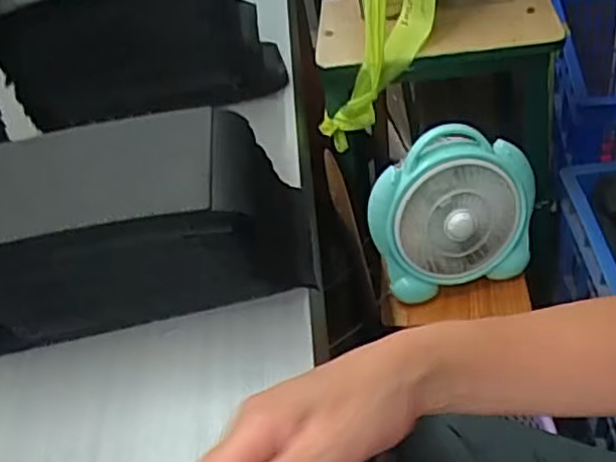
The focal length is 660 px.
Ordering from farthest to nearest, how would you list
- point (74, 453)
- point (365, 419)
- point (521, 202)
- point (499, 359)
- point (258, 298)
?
point (521, 202), point (258, 298), point (74, 453), point (499, 359), point (365, 419)

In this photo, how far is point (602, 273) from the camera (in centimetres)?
92.6

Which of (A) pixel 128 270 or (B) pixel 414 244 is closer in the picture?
(A) pixel 128 270

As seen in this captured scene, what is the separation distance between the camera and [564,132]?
1375 mm

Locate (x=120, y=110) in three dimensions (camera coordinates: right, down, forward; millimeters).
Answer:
(-229, -147, 898)

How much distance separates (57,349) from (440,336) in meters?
0.406

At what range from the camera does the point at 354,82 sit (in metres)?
0.945

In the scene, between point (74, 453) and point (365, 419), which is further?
point (74, 453)

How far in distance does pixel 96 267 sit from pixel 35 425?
0.454ft

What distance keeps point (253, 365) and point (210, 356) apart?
0.128 ft

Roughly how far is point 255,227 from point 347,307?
0.601 metres

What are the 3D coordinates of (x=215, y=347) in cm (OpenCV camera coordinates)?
(-7.6, 9.9, 56.8)

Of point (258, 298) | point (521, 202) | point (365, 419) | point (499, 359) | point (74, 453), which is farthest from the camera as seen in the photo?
point (521, 202)

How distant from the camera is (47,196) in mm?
594

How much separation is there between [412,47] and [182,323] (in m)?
0.508

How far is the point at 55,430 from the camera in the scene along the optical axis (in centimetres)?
55.2

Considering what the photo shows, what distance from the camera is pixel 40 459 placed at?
532 millimetres

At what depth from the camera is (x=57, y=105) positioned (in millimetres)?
880

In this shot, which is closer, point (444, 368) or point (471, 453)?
point (444, 368)

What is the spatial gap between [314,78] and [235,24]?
0.129 m

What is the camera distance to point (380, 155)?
170.1 centimetres

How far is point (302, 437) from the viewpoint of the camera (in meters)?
0.308

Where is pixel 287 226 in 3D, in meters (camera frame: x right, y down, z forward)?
(-0.017, -0.003, 0.626)
